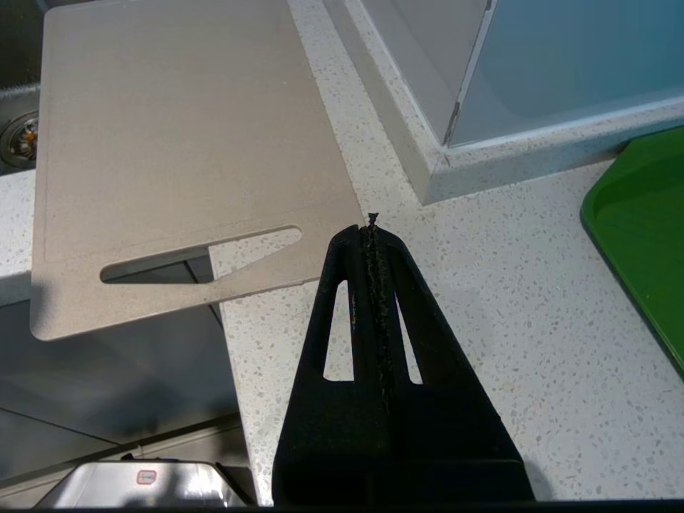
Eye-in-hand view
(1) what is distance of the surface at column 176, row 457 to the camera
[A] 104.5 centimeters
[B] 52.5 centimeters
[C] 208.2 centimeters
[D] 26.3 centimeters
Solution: A
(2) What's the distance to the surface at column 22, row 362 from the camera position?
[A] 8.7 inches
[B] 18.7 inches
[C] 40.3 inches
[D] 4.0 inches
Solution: B
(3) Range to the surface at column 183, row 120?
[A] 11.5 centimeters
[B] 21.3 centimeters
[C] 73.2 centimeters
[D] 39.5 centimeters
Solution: D
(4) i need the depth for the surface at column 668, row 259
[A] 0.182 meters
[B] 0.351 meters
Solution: B
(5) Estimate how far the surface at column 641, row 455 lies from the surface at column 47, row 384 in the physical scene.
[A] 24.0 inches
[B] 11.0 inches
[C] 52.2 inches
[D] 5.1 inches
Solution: A
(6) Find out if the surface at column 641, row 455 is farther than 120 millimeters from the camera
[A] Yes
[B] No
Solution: A
